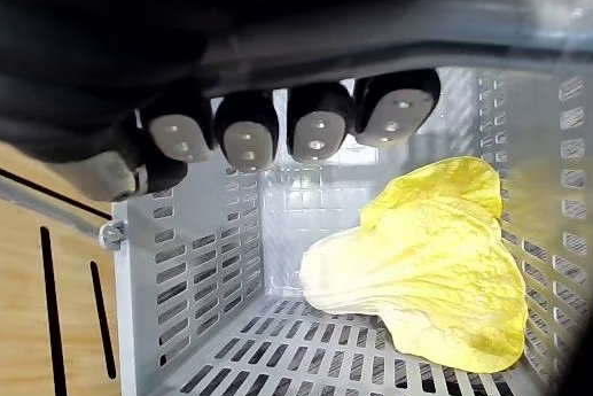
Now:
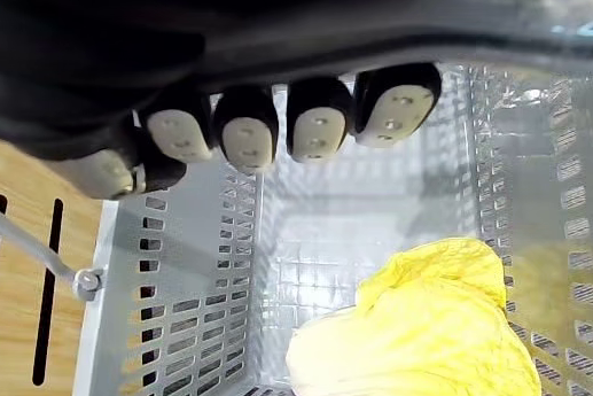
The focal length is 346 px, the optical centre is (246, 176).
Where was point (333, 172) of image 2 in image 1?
hidden
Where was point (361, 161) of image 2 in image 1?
hidden
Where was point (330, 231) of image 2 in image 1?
[345, 193]
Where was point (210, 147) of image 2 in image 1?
on the gripper
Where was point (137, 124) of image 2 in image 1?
on the gripper
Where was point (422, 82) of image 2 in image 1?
on the gripper
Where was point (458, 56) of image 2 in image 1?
on the gripper
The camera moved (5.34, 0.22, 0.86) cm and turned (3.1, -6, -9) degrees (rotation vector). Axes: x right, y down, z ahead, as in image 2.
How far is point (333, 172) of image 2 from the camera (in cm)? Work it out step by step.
In image 1: hidden, so can't triangulate
Depth by eye ≈ 35.2 cm
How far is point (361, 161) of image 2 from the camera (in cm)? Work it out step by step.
In image 1: hidden, so can't triangulate
Depth by eye ≈ 34.3 cm
